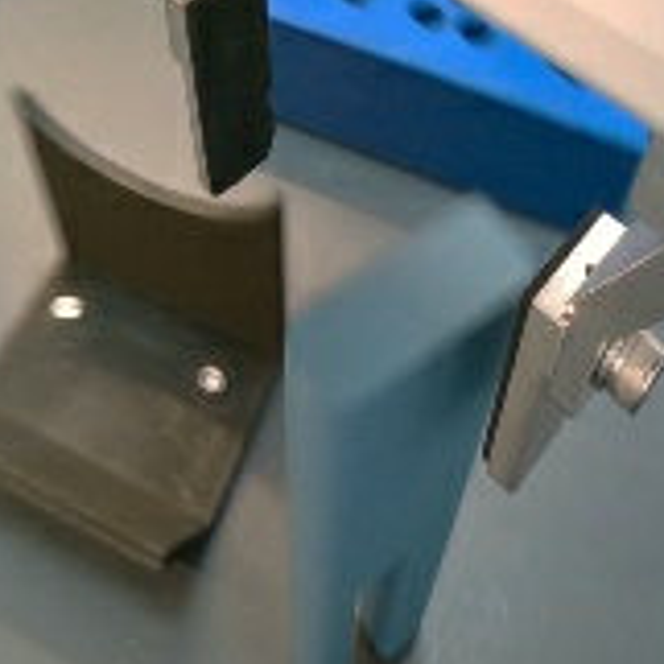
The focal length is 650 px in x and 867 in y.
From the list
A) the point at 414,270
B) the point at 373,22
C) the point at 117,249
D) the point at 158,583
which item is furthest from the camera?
the point at 373,22

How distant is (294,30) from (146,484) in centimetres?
19.5

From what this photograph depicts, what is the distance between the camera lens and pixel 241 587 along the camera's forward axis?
0.250 meters

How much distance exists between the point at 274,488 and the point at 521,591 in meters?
0.107

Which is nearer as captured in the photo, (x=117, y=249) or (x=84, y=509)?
(x=84, y=509)

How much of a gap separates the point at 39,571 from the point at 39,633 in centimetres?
2.0

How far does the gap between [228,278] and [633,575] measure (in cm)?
19.3

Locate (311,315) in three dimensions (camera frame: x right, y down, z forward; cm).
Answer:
(-0.4, -0.2, 12.2)

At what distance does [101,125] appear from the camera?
379mm

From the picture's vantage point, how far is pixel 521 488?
0.277 meters

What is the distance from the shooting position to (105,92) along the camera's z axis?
0.394 metres

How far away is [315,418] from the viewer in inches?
4.69

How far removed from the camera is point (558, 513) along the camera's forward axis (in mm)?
272

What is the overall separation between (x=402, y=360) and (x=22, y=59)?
37.5 cm

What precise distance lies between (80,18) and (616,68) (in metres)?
0.425

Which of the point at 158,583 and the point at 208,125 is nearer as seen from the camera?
the point at 208,125

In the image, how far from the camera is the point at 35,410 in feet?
0.909

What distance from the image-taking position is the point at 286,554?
0.847ft

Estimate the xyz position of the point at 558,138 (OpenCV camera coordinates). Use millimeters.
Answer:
(112, -71, 324)

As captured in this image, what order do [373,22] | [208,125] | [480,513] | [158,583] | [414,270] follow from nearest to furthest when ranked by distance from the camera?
[414,270], [208,125], [158,583], [480,513], [373,22]

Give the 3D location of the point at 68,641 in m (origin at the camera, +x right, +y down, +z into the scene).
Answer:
(-0.101, 0.088, 0.237)

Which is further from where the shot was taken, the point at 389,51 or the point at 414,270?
the point at 389,51

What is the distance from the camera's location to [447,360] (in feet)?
0.421
